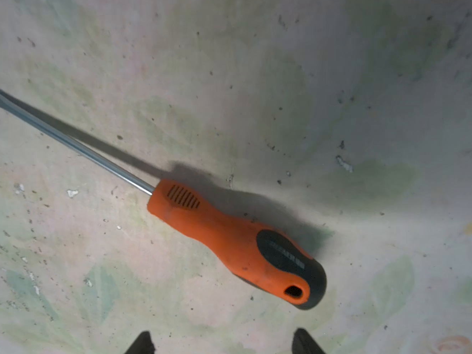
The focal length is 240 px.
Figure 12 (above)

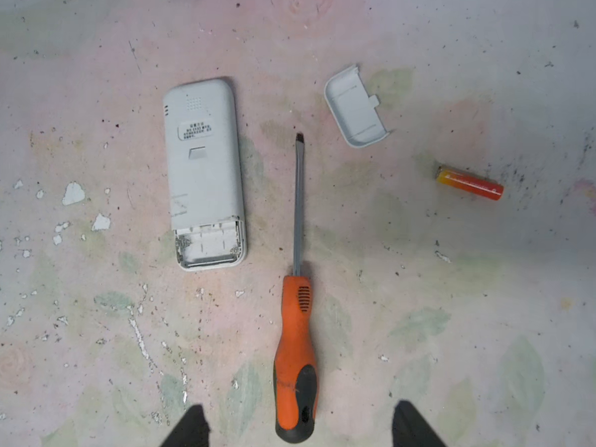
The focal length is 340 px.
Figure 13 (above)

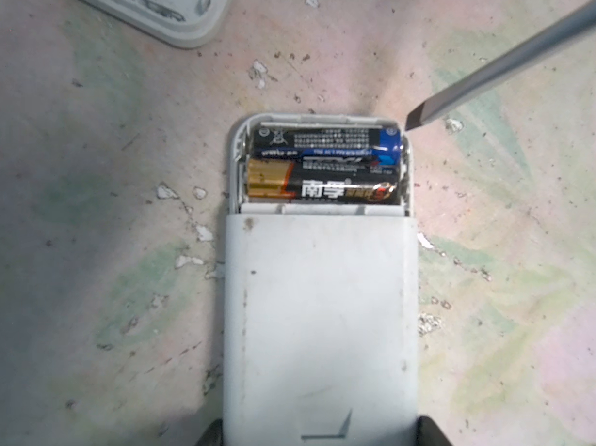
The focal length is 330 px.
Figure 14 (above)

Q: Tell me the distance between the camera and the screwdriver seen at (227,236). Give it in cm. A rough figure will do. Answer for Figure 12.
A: 12
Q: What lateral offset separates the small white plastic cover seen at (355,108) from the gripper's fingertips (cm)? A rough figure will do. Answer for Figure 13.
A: right 5
